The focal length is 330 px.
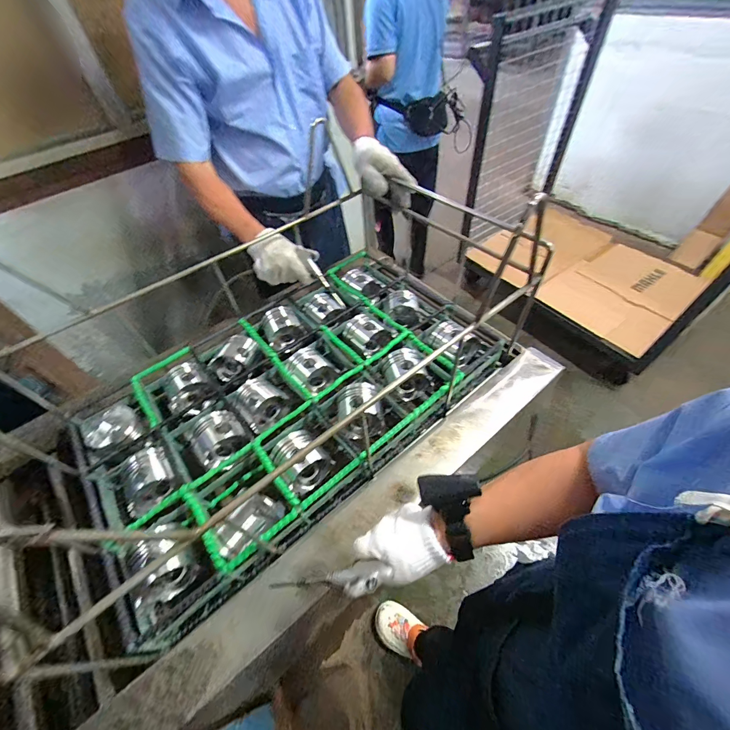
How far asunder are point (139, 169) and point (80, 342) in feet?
1.94

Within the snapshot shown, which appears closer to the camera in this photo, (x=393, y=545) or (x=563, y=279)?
(x=393, y=545)

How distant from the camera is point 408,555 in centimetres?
38.8

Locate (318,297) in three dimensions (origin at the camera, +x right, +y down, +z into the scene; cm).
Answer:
(-12.1, -17.5, 87.2)

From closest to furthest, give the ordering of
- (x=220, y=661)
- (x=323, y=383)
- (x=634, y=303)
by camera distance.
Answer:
(x=220, y=661) < (x=323, y=383) < (x=634, y=303)

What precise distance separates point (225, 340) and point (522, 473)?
0.71 metres

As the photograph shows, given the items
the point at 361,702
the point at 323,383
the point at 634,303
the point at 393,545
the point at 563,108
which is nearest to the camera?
the point at 393,545

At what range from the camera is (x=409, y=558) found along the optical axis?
38.5cm

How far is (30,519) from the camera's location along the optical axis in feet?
2.44

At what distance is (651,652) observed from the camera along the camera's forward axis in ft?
0.57

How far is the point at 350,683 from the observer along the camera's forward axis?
0.99 meters

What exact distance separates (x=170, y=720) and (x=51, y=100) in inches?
49.73

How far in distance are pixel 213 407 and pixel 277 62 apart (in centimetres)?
80.4

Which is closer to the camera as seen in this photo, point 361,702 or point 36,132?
point 36,132

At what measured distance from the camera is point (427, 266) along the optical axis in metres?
2.14

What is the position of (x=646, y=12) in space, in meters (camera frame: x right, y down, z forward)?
(1.335, -1.673, 1.587)

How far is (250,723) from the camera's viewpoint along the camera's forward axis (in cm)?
62.9

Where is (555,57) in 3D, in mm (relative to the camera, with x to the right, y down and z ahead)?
(1029, -1660, 1802)

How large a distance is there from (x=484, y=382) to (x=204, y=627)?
2.180 ft

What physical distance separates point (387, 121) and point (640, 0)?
1.32 m

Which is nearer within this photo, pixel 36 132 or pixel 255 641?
pixel 255 641

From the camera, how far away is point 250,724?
2.047 ft

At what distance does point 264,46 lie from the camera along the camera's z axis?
74.9 centimetres
